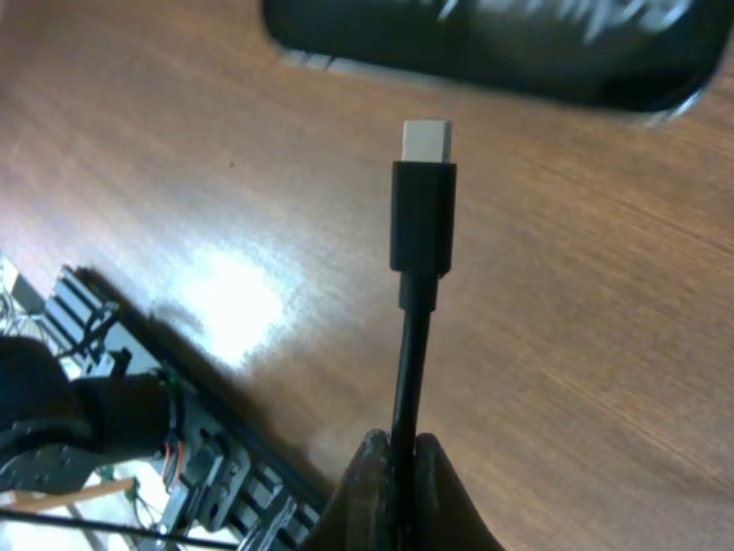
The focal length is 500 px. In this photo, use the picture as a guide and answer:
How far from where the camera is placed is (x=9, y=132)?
629 mm

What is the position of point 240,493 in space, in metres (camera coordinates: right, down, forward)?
(-0.087, 0.151, 0.352)

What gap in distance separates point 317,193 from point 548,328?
0.195 metres

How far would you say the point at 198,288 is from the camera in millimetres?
431

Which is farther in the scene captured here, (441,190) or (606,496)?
(606,496)

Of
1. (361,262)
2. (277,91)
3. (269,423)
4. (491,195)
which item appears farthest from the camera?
(277,91)

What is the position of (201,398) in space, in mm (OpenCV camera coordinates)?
(-124, 93, 385)

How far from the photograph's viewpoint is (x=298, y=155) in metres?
0.390

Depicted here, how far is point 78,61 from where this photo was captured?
0.570 meters

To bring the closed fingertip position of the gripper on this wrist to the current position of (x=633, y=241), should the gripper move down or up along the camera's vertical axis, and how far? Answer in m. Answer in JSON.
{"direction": "up", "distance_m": 0.053}

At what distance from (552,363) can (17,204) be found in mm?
616

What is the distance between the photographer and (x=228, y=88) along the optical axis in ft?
1.443

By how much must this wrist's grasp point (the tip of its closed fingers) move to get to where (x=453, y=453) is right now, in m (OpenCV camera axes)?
(0.045, 0.074, 0.205)

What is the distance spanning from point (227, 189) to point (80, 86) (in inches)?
10.66

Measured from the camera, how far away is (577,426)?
26.4 centimetres

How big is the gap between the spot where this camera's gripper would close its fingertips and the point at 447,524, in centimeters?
3.6

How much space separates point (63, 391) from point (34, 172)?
1.281ft

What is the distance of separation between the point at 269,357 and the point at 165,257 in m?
0.150

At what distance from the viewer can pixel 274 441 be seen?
372mm

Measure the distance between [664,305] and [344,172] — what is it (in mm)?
227

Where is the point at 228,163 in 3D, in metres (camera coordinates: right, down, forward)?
(-0.115, -0.095, 0.429)

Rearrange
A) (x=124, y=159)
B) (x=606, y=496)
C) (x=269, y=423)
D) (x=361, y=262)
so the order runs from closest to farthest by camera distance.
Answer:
1. (x=606, y=496)
2. (x=361, y=262)
3. (x=269, y=423)
4. (x=124, y=159)

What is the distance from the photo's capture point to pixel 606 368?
0.851ft

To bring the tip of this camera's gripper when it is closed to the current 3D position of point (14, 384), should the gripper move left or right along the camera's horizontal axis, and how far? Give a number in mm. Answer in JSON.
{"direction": "left", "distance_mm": 201}

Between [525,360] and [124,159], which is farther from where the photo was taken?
[124,159]

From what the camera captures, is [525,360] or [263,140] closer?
[525,360]

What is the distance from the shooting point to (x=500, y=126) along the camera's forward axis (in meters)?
0.306
